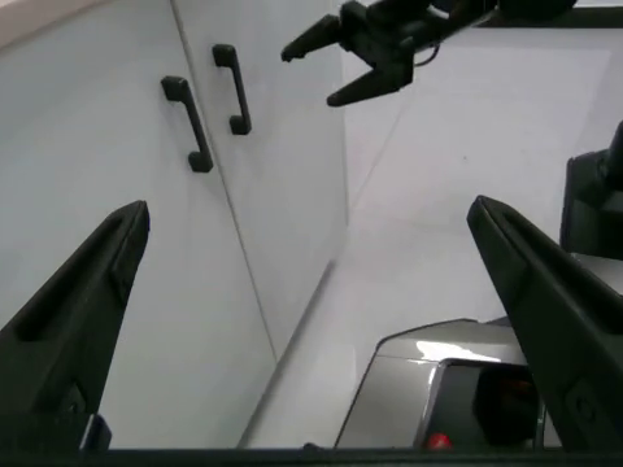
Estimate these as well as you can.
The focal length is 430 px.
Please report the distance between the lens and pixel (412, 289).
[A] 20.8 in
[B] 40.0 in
[B] 40.0 in
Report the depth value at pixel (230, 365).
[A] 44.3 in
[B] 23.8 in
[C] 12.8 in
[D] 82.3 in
[B] 23.8 in
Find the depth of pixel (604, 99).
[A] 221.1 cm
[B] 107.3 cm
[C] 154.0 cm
[C] 154.0 cm
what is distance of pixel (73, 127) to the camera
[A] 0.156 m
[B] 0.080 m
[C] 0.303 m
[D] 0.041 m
[C] 0.303 m
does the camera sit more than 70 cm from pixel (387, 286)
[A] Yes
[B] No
[A] Yes
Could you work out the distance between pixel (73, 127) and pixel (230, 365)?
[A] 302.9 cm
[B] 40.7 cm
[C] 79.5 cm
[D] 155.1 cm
[B] 40.7 cm
